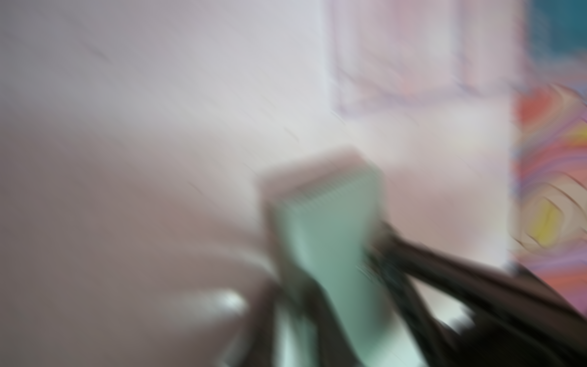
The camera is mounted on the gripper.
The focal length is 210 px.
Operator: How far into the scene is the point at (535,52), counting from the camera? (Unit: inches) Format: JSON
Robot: {"value_in": 4.2}
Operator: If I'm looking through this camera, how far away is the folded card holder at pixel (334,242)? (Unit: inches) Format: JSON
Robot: {"value_in": 3.9}
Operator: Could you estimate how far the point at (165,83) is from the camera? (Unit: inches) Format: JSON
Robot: {"value_in": 2.7}
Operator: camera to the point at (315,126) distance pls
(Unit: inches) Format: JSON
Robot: {"value_in": 4.3}
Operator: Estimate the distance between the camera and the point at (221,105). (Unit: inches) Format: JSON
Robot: {"value_in": 3.2}
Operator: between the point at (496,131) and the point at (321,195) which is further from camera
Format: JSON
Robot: {"value": "point at (496,131)"}
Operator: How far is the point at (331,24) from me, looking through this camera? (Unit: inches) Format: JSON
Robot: {"value_in": 4.5}
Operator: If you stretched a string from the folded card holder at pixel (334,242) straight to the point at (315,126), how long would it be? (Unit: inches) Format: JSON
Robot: {"value_in": 2.2}
